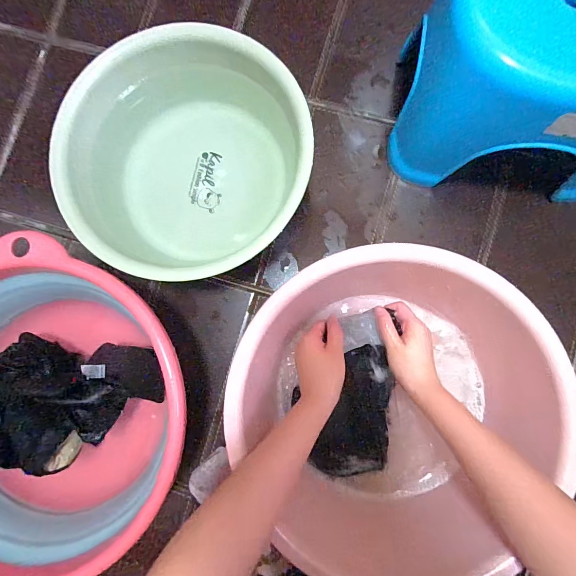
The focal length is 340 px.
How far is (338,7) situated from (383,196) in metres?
0.318

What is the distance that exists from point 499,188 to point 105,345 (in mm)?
576

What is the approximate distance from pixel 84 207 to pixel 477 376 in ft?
1.785

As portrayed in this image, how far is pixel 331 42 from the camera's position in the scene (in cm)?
53.9

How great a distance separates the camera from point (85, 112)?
42.3 centimetres

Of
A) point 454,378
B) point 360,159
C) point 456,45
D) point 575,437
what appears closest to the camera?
point 575,437

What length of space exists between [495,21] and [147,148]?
44.2 cm

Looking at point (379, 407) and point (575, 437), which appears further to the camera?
point (379, 407)

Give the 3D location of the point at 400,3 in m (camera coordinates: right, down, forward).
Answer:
(0.176, -0.444, 0.533)

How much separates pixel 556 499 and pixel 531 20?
46.7cm

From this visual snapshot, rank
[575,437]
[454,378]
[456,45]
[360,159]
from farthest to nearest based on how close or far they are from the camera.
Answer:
[360,159], [454,378], [456,45], [575,437]

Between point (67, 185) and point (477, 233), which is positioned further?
point (477, 233)

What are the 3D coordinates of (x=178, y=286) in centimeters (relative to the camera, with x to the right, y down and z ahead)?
(-15.5, -0.2, 48.2)

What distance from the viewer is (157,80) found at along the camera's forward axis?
1.462 ft

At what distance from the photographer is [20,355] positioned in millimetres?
419

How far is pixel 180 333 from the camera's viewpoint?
49.3 cm

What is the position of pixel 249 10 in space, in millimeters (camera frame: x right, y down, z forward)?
(-62, -443, 546)

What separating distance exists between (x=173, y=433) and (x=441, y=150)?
0.478 meters

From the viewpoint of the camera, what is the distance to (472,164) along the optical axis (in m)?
0.490

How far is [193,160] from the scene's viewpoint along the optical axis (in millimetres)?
495

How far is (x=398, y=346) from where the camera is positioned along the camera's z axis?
408 mm

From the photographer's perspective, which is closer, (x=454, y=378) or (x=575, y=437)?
(x=575, y=437)

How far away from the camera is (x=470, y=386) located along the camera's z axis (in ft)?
1.472
